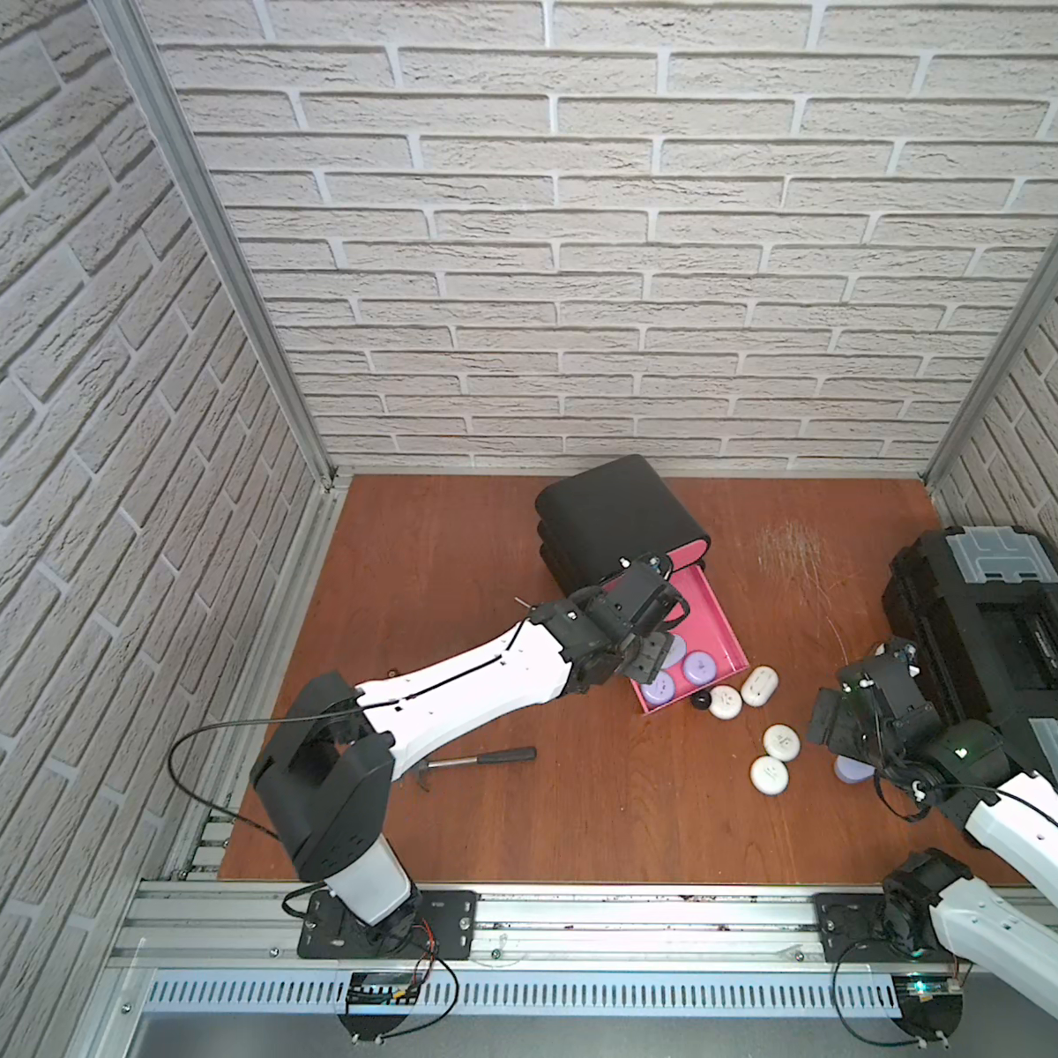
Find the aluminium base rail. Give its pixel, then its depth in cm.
(671, 953), 74.5 cm
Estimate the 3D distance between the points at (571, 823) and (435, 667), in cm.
42.7
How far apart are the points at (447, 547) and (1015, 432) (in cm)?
96.5
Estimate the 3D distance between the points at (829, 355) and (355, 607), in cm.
88.8
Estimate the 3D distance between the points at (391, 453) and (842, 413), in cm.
85.7
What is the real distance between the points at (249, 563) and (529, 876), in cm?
64.2
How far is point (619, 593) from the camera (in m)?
0.644
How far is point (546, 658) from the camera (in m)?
0.556
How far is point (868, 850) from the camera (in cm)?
81.9
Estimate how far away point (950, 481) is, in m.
1.232
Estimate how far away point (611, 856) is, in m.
0.809
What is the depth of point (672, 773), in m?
0.875
